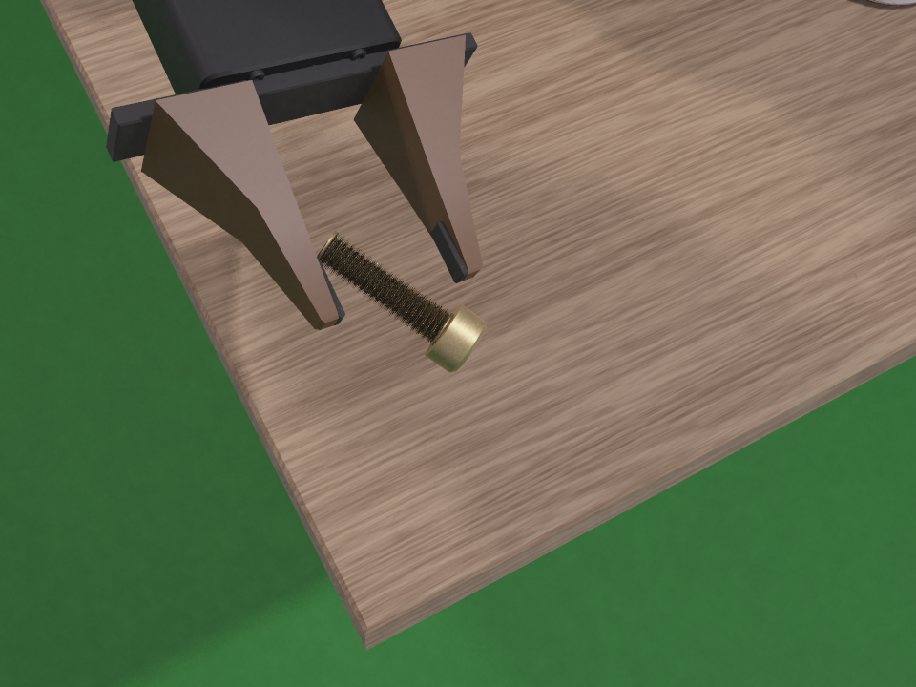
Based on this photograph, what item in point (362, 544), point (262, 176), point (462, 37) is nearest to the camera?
point (262, 176)

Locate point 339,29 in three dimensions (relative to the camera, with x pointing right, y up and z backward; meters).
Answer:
(-0.036, 0.095, -0.317)

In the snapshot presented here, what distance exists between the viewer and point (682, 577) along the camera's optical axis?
49.40 inches

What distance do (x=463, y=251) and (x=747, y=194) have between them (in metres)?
0.23

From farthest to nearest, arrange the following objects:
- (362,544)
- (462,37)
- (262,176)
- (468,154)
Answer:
(468,154) > (362,544) > (462,37) > (262,176)

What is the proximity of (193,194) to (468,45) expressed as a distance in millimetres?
102

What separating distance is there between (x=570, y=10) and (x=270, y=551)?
85.7 centimetres

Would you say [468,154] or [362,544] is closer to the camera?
[362,544]

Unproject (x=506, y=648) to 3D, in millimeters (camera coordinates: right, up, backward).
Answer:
(55, -349, -1202)

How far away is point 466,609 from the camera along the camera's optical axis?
1221mm

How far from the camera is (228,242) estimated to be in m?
0.47

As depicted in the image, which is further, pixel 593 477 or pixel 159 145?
pixel 593 477

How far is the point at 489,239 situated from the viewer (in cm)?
47.5

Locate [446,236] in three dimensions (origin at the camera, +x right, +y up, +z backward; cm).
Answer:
(-0.4, 3.3, -31.8)

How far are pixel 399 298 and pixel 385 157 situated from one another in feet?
0.19

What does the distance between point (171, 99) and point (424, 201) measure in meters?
0.08

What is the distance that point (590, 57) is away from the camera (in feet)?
1.74

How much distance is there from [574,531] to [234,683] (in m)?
0.85

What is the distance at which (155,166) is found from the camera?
1.007 ft

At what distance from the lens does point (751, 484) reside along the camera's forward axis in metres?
1.32

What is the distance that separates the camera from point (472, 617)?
1217 millimetres

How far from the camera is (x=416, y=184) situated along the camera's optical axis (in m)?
0.33

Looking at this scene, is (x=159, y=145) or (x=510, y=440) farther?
(x=510, y=440)
